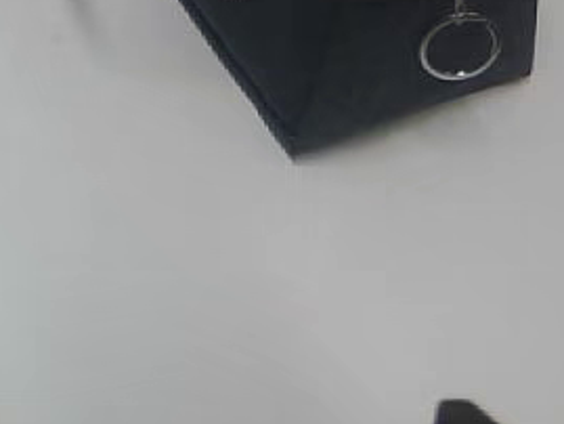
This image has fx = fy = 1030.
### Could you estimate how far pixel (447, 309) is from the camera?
396 mm

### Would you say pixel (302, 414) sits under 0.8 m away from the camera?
yes

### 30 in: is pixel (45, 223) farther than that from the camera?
no

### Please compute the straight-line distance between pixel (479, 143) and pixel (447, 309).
77 mm

